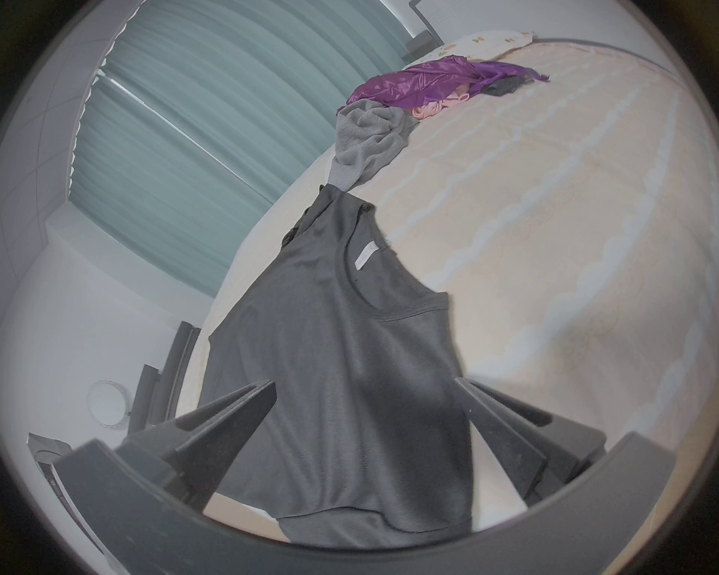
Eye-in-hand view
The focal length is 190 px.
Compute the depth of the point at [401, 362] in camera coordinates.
12.6 centimeters
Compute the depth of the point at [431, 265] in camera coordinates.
15.4 centimeters
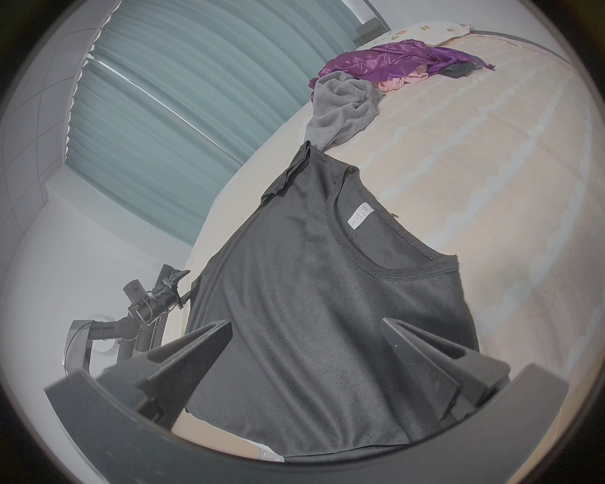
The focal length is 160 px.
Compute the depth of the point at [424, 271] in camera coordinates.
10.8 centimeters
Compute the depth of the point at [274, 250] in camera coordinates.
26.7 centimeters
